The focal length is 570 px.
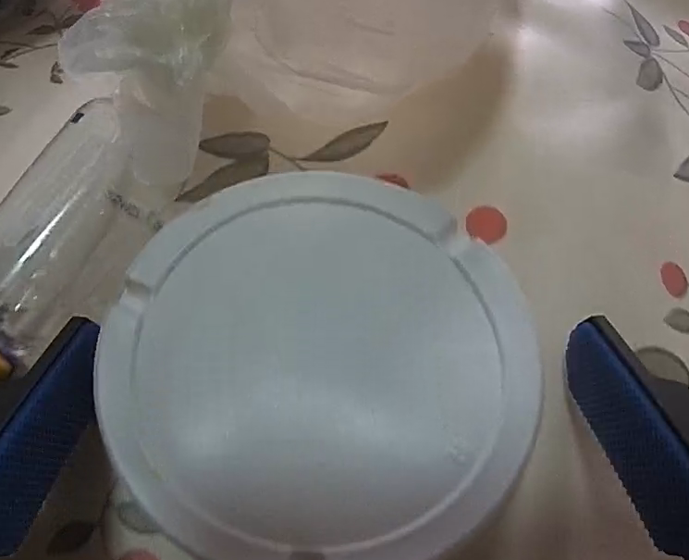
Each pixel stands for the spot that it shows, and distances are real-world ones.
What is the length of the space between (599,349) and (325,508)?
2.34 inches

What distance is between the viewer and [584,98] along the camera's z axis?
0.509 ft

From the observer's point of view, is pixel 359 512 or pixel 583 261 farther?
pixel 583 261

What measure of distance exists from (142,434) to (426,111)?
10.8 centimetres

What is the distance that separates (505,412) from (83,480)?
0.08m

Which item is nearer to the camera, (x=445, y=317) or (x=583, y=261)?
(x=445, y=317)

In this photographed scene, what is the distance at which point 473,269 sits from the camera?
0.11m

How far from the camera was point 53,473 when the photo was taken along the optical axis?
90mm

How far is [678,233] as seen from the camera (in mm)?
138

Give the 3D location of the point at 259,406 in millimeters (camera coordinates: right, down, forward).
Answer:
(-15, 23, 99)

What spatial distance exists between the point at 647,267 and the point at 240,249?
0.10 m

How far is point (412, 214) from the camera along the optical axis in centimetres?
11.7

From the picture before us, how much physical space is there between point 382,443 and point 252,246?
4.5cm

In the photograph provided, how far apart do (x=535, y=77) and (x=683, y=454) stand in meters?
0.12

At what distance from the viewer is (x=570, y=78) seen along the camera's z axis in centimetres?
15.8

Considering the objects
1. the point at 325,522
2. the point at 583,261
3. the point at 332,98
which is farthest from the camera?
the point at 583,261

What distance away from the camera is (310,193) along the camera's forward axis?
11.6 centimetres

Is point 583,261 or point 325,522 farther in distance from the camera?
point 583,261

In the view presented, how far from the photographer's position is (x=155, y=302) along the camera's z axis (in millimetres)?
105

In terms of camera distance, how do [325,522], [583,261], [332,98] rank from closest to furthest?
[325,522], [332,98], [583,261]

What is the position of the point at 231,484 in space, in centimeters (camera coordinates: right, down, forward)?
(-1.9, 3.6, 9.3)

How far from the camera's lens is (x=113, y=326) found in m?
0.10

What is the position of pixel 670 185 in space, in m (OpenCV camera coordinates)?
(0.095, -0.023, 0.145)
